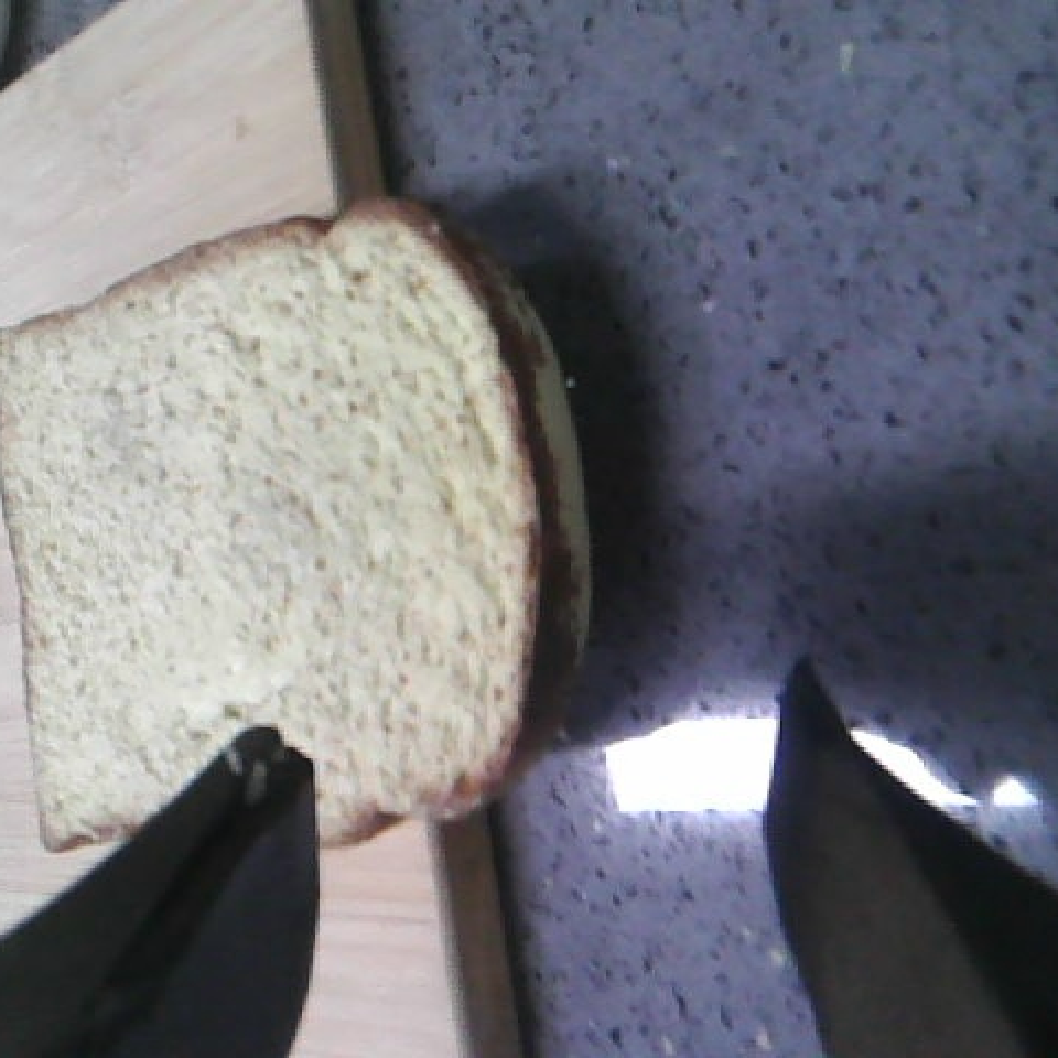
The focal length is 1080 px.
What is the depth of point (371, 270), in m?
0.18
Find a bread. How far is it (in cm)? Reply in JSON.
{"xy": [289, 472], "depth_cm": 19.4}
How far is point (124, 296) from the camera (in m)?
0.22
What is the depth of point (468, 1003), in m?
0.20
